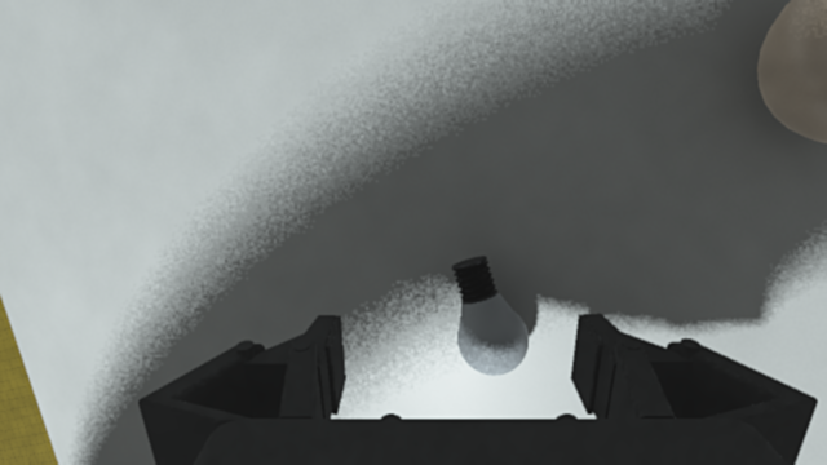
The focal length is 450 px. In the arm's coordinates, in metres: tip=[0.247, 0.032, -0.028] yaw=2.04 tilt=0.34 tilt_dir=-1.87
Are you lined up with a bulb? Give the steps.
Bulb: at (487, 322)
Going straight down, the gripper lands at: (467, 327)
Offset right in the image ~ 0.008 m
Offset up in the image ~ 0.002 m
Image right, in the arm's axes = (cos(yaw), sin(yaw)) = (cos(2.04), sin(2.04)) = (-0.452, 0.892)
Image up, in the arm's axes = (-sin(yaw), cos(yaw)) = (-0.892, -0.452)
Move = offset right * image right + offset up * image up = 0.008 * (-0.452, 0.892) + 0.002 * (-0.892, -0.452) = (-0.005, 0.006) m
Target = tip + move = (0.247, 0.032) + (-0.005, 0.006) = (0.242, 0.038) m
Distance to move = sqrt((-0.005)**2 + 0.006**2) = 0.008 m
Lined up (within 0.02 m)? 0.008 < 0.02, so yes
